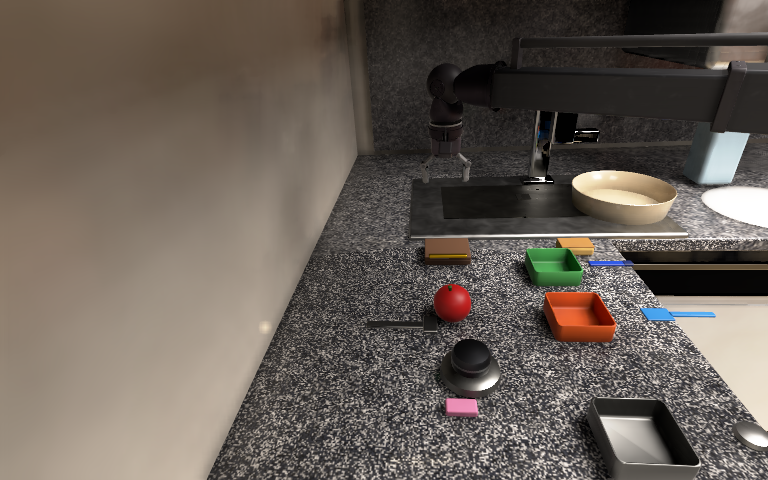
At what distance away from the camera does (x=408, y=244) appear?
1.073m

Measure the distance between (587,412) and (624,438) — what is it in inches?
2.07

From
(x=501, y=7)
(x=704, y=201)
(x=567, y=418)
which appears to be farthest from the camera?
(x=501, y=7)

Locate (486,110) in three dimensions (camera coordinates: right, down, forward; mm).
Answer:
(410, -518, 1614)

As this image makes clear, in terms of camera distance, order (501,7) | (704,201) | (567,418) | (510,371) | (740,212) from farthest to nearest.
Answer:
1. (501,7)
2. (704,201)
3. (740,212)
4. (510,371)
5. (567,418)

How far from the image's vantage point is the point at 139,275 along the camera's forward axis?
0.423 metres

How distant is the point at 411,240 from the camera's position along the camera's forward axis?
3.571 ft

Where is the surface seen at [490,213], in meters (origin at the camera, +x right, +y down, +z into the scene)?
(0.308, -0.077, 1.165)

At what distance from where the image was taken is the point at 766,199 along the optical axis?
1.152m

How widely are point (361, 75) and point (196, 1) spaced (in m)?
1.159

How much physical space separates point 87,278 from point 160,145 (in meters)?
0.174

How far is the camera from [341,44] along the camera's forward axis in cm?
146.4

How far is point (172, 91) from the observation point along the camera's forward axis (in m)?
0.481

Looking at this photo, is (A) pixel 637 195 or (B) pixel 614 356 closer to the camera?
(B) pixel 614 356

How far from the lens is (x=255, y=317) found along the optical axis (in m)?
0.708

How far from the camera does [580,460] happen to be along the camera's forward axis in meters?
0.540

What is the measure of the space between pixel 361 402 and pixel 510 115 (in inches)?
53.03

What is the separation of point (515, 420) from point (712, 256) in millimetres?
874

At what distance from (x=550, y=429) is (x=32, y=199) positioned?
0.653 metres

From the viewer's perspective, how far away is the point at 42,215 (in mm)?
316

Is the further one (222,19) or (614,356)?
(614,356)

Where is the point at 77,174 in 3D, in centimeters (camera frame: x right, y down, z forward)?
(-26.5, -5.7, 34.8)
